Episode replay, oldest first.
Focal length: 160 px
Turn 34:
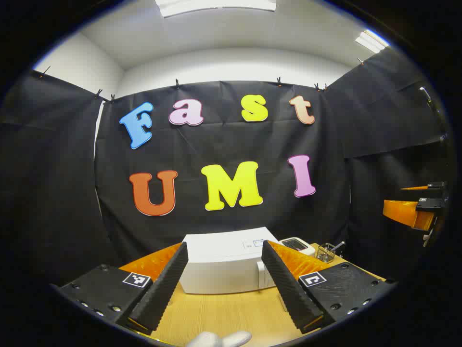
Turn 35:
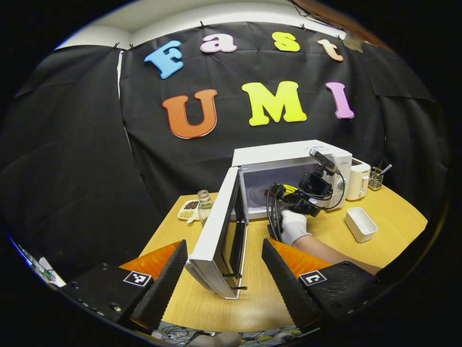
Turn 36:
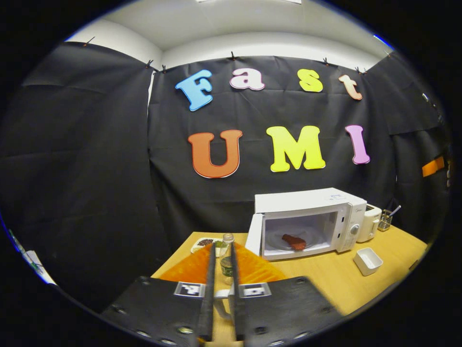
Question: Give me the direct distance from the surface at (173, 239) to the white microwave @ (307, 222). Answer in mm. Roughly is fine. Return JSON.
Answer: {"answer_mm": 754}

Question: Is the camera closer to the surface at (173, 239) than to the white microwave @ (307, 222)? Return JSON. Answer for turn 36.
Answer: {"answer": false}

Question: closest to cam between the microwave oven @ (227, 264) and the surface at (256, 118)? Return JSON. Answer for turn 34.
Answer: {"answer": "microwave oven @ (227, 264)"}

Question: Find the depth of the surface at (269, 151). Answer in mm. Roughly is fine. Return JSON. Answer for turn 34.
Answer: {"answer_mm": 890}

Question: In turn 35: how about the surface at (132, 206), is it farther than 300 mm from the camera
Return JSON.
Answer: {"answer": true}

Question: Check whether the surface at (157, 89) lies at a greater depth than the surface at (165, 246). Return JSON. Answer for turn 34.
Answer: {"answer": true}

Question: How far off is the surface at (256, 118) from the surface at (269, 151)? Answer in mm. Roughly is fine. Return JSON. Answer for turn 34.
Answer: {"answer_mm": 260}

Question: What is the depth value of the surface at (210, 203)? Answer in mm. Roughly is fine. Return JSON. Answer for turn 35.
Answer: {"answer_mm": 355}

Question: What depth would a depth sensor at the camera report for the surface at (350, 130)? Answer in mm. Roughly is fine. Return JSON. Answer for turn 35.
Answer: {"answer_mm": 729}

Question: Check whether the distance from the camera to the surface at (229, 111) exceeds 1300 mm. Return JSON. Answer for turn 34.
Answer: {"answer": false}

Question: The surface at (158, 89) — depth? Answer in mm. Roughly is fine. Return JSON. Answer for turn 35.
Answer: {"answer_mm": 673}

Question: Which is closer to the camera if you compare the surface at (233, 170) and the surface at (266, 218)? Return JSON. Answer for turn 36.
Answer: {"answer": "surface at (266, 218)"}

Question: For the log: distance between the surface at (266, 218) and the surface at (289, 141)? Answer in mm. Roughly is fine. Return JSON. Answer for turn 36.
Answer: {"answer_mm": 563}

